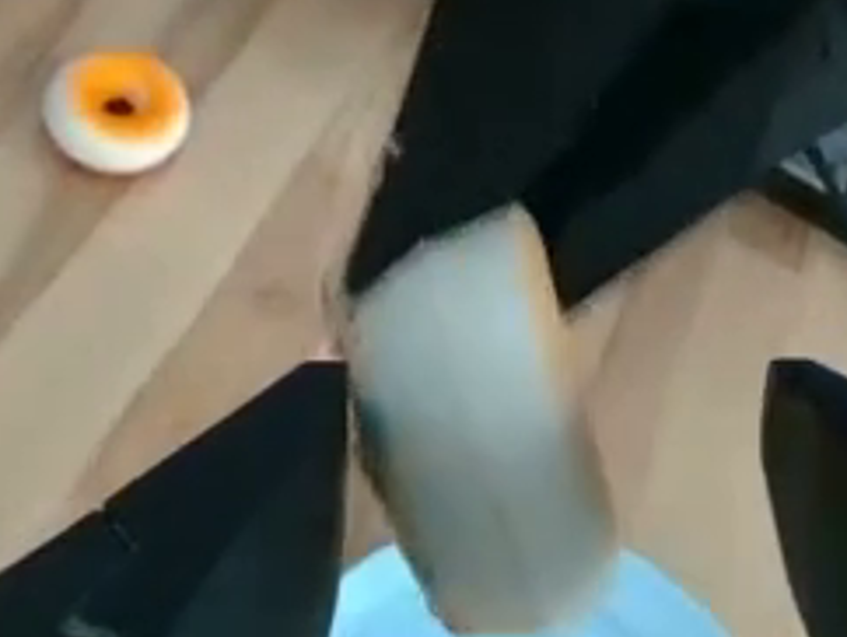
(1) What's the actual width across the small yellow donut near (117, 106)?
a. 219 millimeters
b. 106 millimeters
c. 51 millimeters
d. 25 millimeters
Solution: c
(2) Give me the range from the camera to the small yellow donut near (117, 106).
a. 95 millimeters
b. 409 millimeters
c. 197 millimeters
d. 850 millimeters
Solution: b
